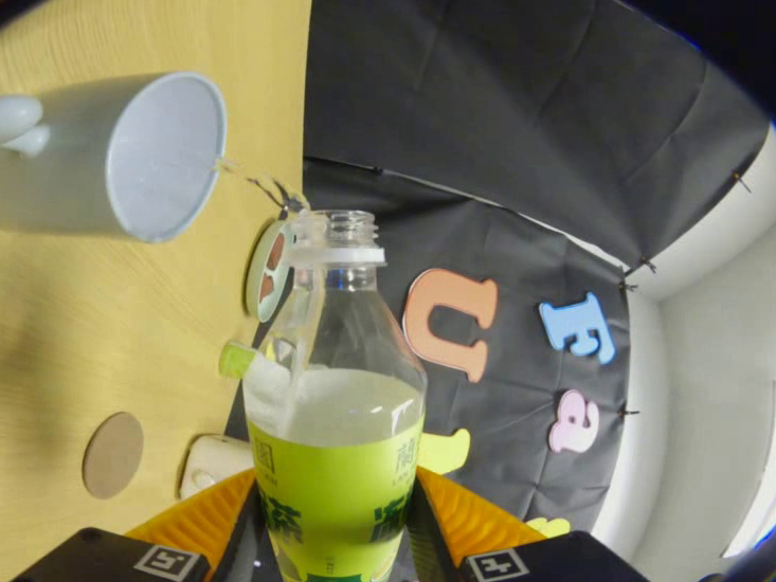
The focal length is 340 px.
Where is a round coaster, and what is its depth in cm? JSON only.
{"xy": [112, 458], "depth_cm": 26.6}
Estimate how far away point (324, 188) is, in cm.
91.7
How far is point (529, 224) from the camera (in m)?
1.03
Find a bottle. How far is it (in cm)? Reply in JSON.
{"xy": [334, 389], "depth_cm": 9.1}
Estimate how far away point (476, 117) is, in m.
0.70
